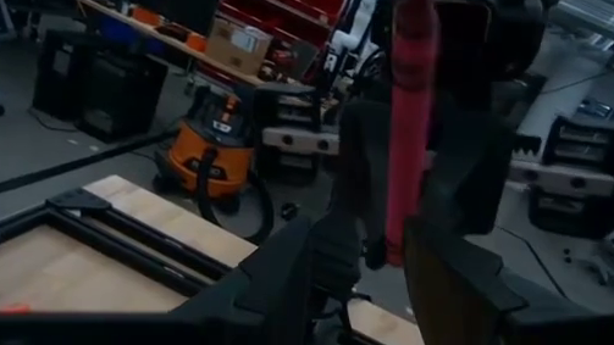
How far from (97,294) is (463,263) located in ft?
1.656

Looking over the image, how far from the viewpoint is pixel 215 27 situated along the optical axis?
2.319 m

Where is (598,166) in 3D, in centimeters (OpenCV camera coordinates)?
(13.6, -0.3, 17.6)

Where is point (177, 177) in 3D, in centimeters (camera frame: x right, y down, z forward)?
(-73.9, 2.7, 231.2)

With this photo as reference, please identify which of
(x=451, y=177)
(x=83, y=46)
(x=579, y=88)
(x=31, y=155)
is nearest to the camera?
(x=451, y=177)

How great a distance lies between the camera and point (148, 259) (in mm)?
547

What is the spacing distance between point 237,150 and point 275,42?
73.2cm

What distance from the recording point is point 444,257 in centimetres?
7.8

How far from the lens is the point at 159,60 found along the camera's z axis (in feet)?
8.613

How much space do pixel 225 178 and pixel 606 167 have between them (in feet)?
7.471

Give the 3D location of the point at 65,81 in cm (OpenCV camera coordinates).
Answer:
(-146.7, -55.8, 246.4)

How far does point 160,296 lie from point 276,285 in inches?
19.67

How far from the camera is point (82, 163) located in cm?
221.0

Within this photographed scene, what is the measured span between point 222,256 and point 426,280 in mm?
574

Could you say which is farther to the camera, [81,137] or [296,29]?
[296,29]

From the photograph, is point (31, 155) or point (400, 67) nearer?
point (400, 67)

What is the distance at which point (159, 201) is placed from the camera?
0.699m

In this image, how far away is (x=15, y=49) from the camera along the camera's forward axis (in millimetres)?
3300

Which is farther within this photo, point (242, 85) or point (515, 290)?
point (242, 85)

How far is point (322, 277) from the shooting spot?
467mm

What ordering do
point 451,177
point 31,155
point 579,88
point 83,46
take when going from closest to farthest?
point 451,177 < point 31,155 < point 83,46 < point 579,88

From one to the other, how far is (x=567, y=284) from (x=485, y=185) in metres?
4.071

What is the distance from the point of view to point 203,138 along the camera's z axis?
2.271m
